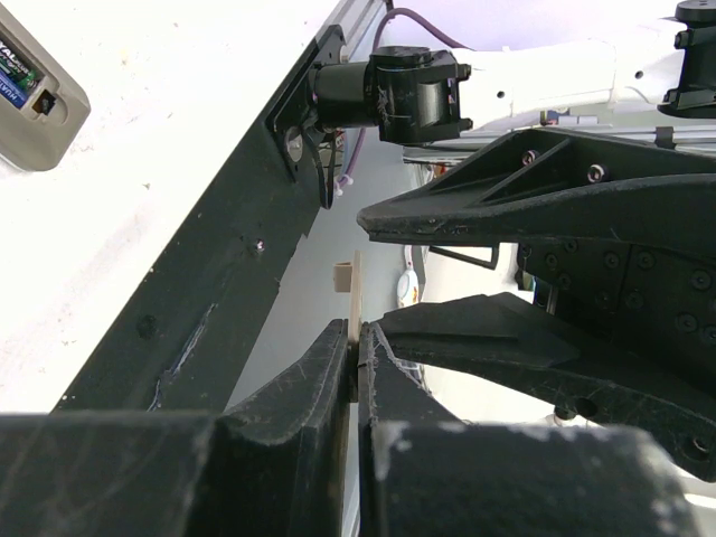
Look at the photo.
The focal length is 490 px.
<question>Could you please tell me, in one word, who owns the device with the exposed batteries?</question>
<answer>Unknown</answer>
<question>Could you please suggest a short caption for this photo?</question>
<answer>Robot grippers beside a white tabletop</answer>
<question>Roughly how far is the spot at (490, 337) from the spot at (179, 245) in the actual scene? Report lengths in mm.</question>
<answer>233</answer>
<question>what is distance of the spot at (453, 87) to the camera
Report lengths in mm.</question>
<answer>421</answer>
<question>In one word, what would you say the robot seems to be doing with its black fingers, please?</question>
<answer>Gripping</answer>
